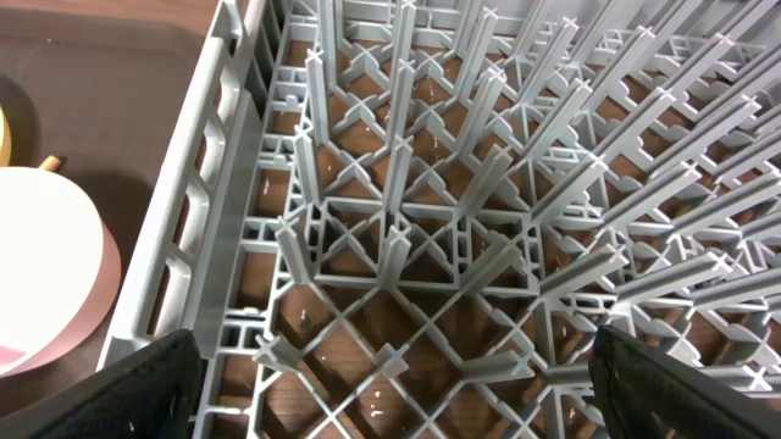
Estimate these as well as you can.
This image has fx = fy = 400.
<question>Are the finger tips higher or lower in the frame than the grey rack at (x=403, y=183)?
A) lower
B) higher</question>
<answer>A</answer>
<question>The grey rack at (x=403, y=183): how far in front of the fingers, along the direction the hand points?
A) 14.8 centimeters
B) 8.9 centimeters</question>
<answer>A</answer>
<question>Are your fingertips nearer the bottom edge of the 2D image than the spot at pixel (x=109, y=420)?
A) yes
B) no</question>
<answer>B</answer>
